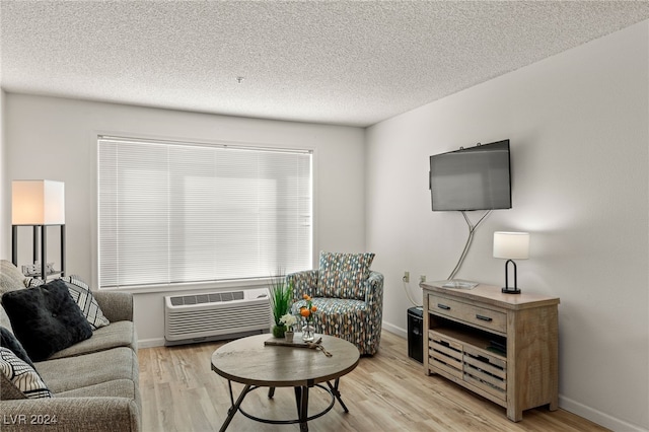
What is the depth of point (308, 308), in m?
2.77
